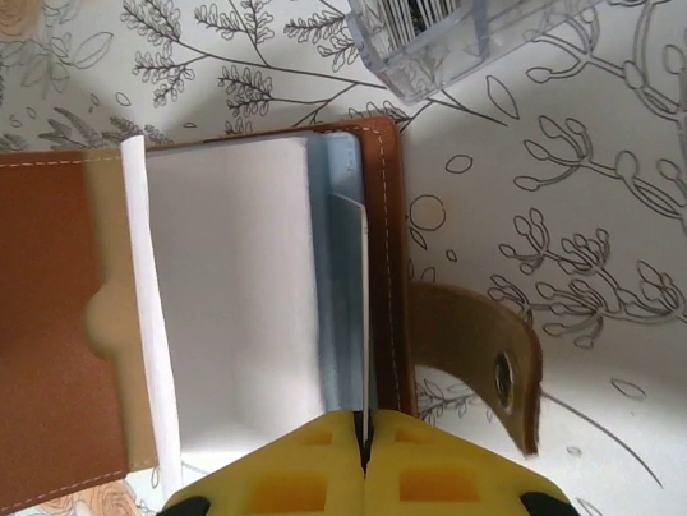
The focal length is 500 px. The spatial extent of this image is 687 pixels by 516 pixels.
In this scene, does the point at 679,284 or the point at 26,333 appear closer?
the point at 679,284

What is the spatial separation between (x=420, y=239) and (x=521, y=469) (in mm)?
64

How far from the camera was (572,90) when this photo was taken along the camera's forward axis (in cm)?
10.2

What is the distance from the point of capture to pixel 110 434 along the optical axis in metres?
0.154

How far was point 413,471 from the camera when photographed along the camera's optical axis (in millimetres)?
71

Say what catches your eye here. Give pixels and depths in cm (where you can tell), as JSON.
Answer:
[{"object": "card holder", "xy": [35, 261], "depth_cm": 13.9}, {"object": "dull metal stud", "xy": [503, 376], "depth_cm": 11.5}, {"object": "edge-on card", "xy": [349, 299], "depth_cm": 11.6}, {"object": "rack", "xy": [482, 5]}]

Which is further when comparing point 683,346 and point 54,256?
point 54,256

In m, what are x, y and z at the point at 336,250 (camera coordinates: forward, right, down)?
(0.114, -0.002, -0.002)

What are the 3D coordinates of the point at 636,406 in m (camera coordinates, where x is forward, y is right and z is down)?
(0.106, 0.064, 0.032)

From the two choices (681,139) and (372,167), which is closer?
(681,139)

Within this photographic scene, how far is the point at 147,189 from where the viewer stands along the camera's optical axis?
0.121 meters

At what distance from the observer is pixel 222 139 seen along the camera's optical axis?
143 mm

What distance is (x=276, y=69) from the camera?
13.3 cm

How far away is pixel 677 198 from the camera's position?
0.096 meters

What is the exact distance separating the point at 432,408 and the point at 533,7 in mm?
97

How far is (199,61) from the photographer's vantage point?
14.4cm

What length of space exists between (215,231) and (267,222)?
0.045 feet

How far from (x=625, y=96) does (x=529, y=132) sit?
0.064ft
